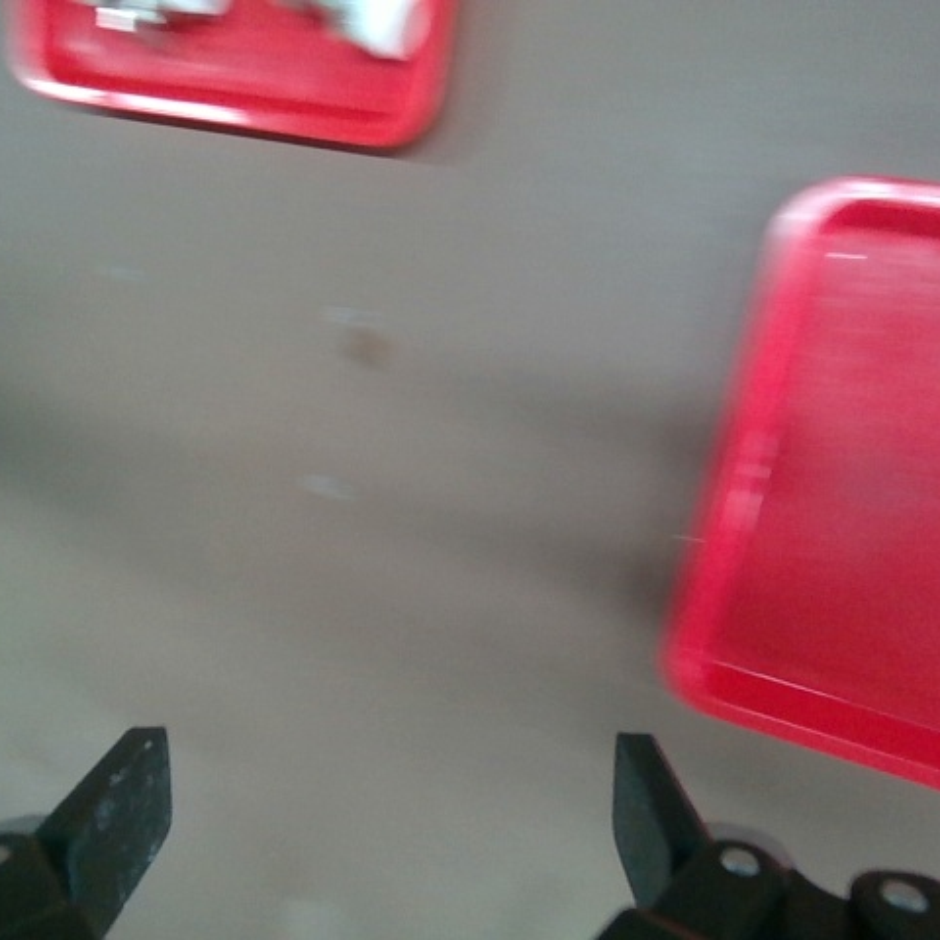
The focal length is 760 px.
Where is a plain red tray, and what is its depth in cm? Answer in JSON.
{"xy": [872, 611], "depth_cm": 47.1}
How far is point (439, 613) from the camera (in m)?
0.583
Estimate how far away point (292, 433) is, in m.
0.590
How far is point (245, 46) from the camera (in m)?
0.522
